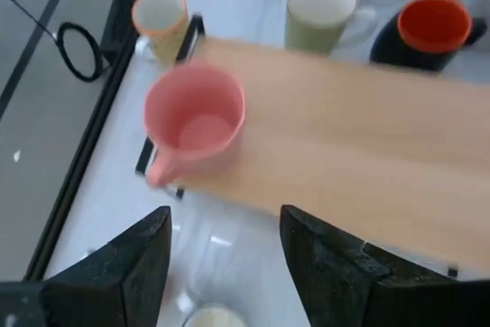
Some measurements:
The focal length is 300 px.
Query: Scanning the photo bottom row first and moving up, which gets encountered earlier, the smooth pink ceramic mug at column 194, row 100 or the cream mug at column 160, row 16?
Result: the smooth pink ceramic mug
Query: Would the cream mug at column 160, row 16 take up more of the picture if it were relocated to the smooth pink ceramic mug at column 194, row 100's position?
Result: yes
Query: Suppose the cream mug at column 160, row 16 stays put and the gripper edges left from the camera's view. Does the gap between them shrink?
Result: yes
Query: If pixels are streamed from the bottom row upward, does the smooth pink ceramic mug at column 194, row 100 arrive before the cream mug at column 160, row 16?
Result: yes
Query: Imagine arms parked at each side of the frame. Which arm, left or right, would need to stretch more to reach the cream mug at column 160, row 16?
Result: right
